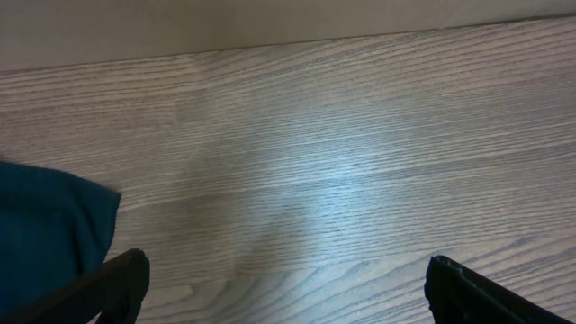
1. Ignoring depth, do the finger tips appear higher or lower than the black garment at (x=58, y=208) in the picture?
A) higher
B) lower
B) lower
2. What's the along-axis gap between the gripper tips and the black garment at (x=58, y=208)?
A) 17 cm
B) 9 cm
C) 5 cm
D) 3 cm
A) 17 cm
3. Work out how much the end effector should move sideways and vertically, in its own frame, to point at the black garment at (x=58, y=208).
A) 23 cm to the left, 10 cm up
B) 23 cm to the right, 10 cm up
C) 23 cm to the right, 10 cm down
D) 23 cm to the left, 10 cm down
D) 23 cm to the left, 10 cm down
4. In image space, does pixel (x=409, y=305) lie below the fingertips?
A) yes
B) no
A) yes
